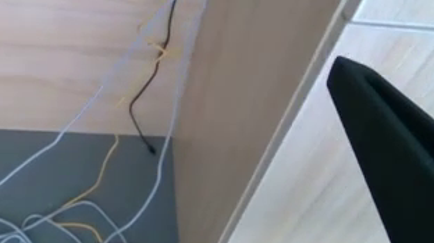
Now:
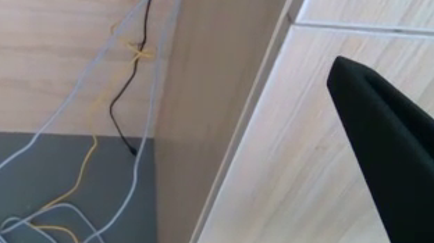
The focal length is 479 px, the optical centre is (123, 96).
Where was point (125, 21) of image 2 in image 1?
[150, 21]
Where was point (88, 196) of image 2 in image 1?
[109, 194]
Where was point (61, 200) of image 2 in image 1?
[82, 198]
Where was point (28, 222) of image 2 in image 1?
[50, 220]
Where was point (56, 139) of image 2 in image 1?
[79, 137]
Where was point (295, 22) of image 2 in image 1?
[351, 21]
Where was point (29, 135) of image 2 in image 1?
[54, 133]
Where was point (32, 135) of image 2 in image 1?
[57, 133]
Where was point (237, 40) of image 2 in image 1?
[279, 39]
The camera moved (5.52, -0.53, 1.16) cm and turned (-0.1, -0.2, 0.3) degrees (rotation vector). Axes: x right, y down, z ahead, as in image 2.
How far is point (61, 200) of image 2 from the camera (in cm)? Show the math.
In image 1: (82, 198)
Lens distortion: small
Without the rotation = (82, 198) rotated by (0.1, 0.2, -0.3) degrees = (84, 197)
Parallax in x = 84 - 61 = 23 px
Pixels from centre = 84 - 123 = -39 px
Depth = (focal length * move right - pixels from centre * move ahead) / parallax = (479 * 5.52 - (-39) * 1.16) / 23 = (2644.08 - (-45.24)) / 23 = 2689.32 / 23 = 116.9 cm
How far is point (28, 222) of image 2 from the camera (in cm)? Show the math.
In image 1: (50, 220)
Lens distortion: small
Without the rotation = (50, 220) rotated by (0.1, 0.2, -0.3) degrees = (52, 219)
Parallax in x = 52 - 28 = 24 px
Pixels from centre = 52 - 123 = -71 px
Depth = (focal length * move right - pixels from centre * move ahead) / parallax = (479 * 5.52 - (-71) * 1.16) / 24 = (2644.08 - (-82.36)) / 24 = 2726.44 / 24 = 113.6 cm
